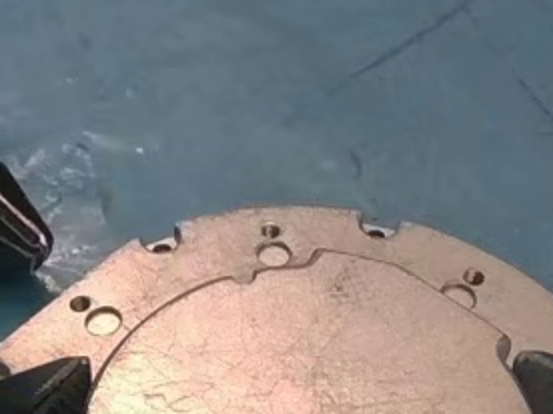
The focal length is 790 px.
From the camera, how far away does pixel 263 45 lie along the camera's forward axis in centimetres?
22.3

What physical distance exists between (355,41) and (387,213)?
64 mm

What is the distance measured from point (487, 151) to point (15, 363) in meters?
0.134

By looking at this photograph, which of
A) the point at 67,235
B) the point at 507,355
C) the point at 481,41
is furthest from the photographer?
the point at 481,41

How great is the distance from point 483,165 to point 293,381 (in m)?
0.113

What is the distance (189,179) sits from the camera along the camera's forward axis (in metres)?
0.186

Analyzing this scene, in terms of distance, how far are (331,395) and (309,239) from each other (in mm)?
31

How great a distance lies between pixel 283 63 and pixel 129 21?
0.046 metres

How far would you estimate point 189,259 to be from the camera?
0.119m

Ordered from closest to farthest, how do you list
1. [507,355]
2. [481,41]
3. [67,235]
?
1. [507,355]
2. [67,235]
3. [481,41]

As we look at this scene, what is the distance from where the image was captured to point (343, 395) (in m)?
0.097

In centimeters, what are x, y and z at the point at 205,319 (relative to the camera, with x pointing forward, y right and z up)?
(10.6, -1.0, -1.5)

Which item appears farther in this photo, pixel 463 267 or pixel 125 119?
pixel 125 119

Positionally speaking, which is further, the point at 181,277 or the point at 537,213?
the point at 537,213

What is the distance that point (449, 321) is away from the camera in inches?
4.23

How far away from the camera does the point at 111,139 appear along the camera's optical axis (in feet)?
0.635

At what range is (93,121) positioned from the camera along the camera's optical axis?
0.648 feet

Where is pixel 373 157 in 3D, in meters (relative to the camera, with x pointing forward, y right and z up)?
(0.195, 0.023, 0.011)

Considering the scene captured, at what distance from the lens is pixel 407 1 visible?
241mm

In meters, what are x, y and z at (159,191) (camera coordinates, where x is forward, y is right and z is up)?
(0.183, -0.027, 0.003)

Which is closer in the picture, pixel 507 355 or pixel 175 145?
pixel 507 355

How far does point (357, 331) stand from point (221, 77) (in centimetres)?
12.1

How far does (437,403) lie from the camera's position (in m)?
0.097
